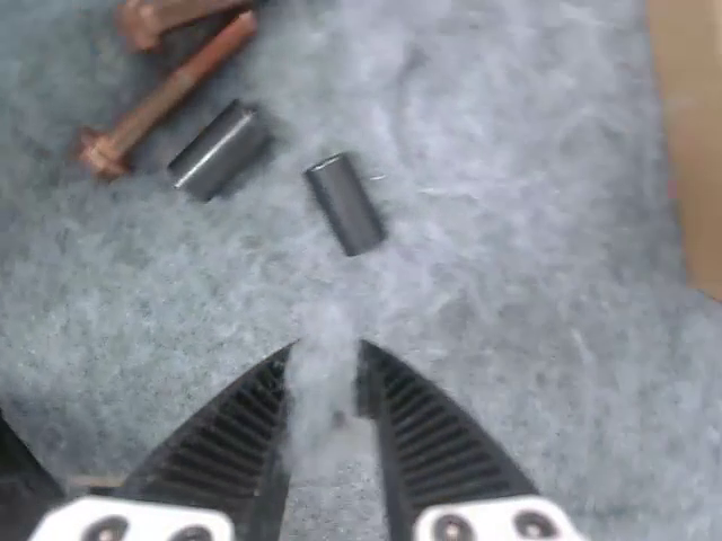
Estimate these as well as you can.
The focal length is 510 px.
Which is farther away in this picture, the spot at (599, 195) or the spot at (223, 460)?
spot at (599, 195)
Which is farther away in this picture, the spot at (482, 374) or the spot at (56, 192)?
spot at (482, 374)
Can you tell if the spot at (361, 98) is more than 0.08 metres away from the camera?
yes
Looking at this photo, what's the depth of the spot at (195, 195)? Answer in metres. A rough figure will do. Number only.
0.18
What depth does the camera see the spot at (194, 179) at? Answer in metres. A rough figure will do. Number only.
0.17
Measure how far the spot at (599, 195) and the spot at (56, 192) are from each other. Answer in metres. A rough figure will do. Number only.
0.20
